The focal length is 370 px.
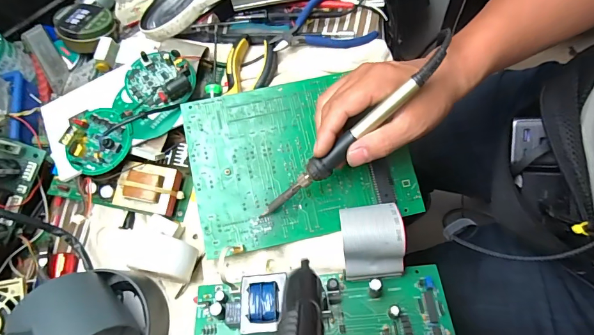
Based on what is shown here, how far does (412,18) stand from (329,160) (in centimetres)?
64.3

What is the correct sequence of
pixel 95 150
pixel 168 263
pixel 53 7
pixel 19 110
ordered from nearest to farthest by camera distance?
pixel 168 263 → pixel 95 150 → pixel 19 110 → pixel 53 7

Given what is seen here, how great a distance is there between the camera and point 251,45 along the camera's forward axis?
0.442 metres

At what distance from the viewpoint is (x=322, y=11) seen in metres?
0.445

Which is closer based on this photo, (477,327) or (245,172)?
(245,172)

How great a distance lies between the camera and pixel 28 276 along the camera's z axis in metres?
0.401

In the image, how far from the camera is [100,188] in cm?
38.1

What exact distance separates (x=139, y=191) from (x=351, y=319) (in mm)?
239

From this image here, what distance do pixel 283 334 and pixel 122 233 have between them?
27.5cm

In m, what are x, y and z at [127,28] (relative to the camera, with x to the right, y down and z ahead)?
(-0.224, -0.184, 0.488)

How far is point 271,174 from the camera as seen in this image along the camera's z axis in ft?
1.208

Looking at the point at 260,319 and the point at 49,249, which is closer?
the point at 260,319

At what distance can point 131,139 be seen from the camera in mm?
375

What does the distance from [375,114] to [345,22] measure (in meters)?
0.198

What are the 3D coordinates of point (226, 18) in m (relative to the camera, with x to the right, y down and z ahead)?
(-0.092, -0.192, 0.476)

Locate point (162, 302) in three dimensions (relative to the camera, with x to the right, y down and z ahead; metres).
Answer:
(-0.134, 0.134, 0.366)

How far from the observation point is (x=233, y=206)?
36.2 cm

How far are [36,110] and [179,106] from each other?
189 millimetres

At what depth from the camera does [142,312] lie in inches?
13.62

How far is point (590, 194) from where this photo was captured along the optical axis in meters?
0.324

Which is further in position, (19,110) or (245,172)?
(19,110)

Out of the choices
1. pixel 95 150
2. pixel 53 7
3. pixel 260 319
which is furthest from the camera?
pixel 53 7

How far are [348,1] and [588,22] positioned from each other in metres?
0.243
